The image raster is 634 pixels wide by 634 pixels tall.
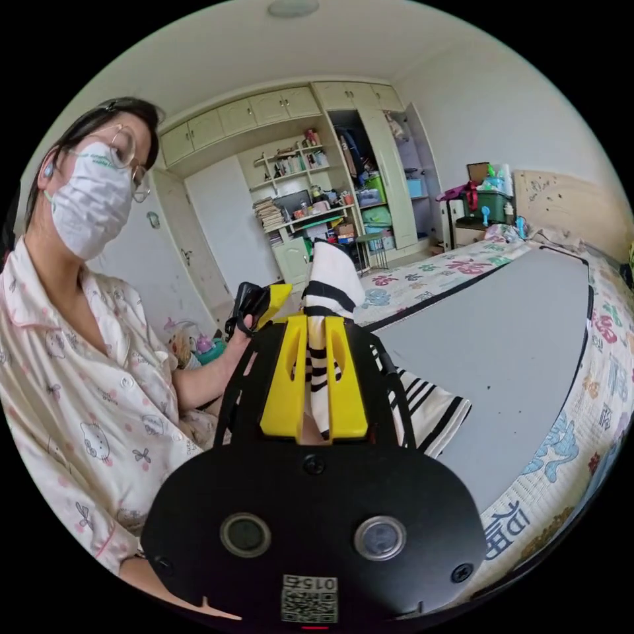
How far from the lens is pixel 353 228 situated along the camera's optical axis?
378.1 centimetres

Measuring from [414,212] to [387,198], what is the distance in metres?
1.010

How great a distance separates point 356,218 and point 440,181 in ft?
7.206

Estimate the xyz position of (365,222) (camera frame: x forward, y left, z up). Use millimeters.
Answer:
(3741, -1075, 2265)

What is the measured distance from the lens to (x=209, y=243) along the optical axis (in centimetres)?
373.8

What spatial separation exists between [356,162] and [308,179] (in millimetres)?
1170

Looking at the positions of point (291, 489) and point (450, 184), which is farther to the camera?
point (450, 184)

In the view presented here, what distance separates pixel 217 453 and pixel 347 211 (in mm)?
4457

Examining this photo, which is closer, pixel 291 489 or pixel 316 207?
pixel 291 489

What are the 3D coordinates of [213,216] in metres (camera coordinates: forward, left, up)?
(3.504, 2.380, 2.454)

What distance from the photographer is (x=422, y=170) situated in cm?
319.7

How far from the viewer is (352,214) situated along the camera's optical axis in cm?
358.9

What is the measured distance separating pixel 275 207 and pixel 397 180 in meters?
2.765

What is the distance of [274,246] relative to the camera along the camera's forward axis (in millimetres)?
3642

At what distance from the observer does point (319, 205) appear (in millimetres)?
3398

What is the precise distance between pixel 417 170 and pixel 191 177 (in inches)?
213.35

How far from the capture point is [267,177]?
3.396 metres

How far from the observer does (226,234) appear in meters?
3.746

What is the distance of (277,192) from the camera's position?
3.503 metres

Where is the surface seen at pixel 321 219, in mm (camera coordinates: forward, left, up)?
(3600, -84, 2201)
